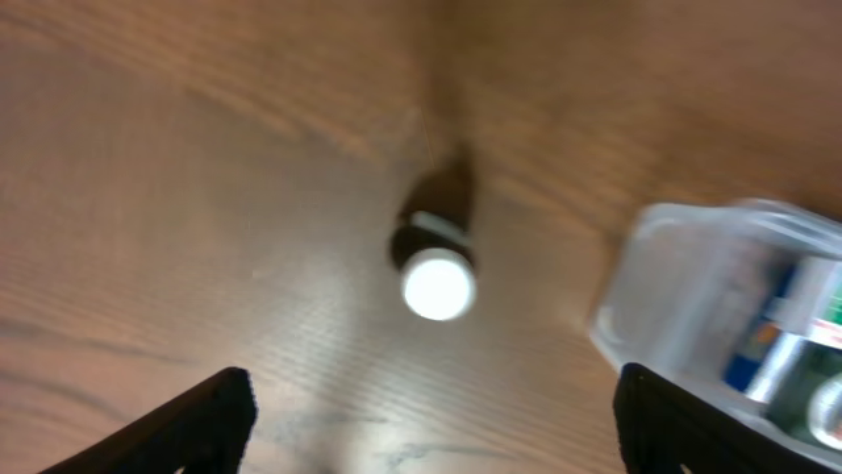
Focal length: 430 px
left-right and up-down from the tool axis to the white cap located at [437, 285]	0.7 cm right, then 3.2 cm down
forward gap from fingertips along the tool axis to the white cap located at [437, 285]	9.3 cm
